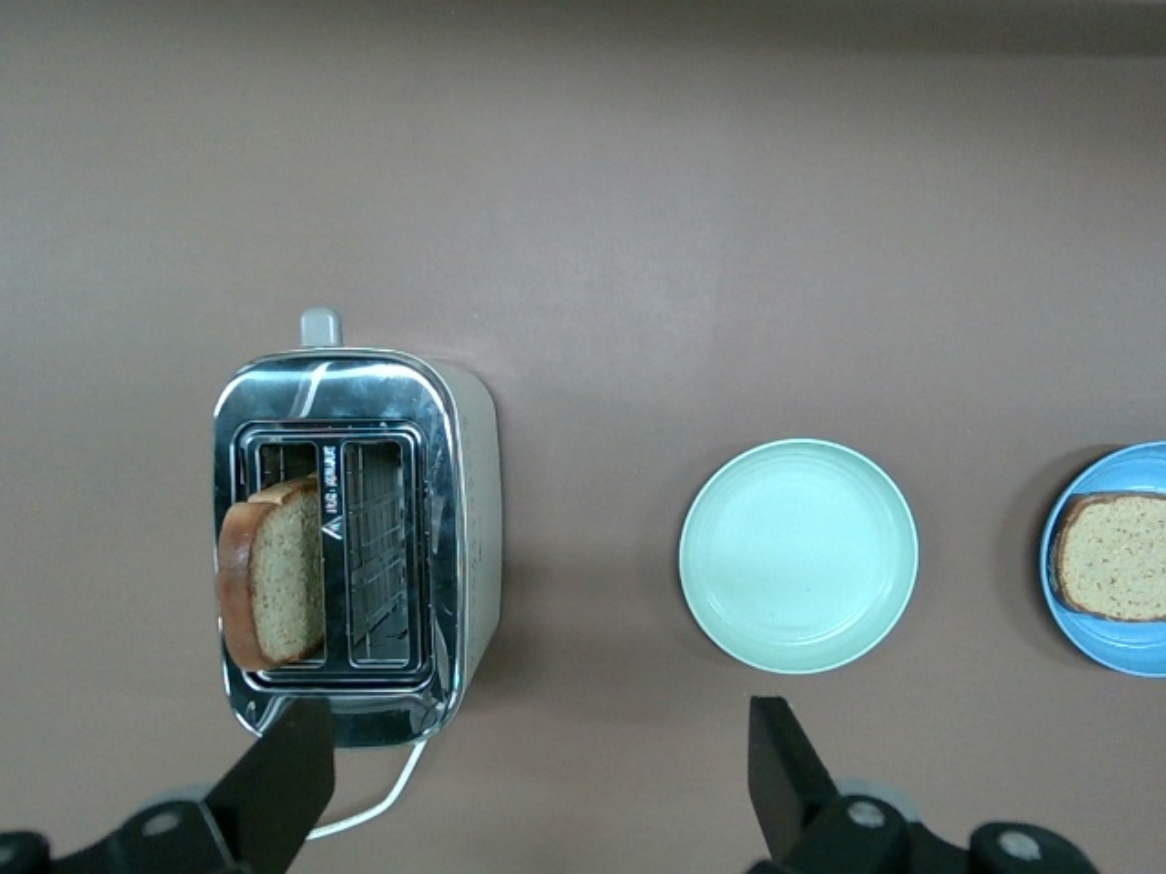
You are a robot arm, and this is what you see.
The real-world width of the pale green plate seen at column 798, row 556 is close to 200 millimeters.
The 3D distance between the pale green plate seen at column 798, row 556 and the toaster seen at column 465, row 528 comes to 305 millimeters.
From where the picture was taken, the pale green plate seen at column 798, row 556 is about 597 millimeters away.
The toaster seen at column 465, row 528 is at a depth of 433 millimeters.
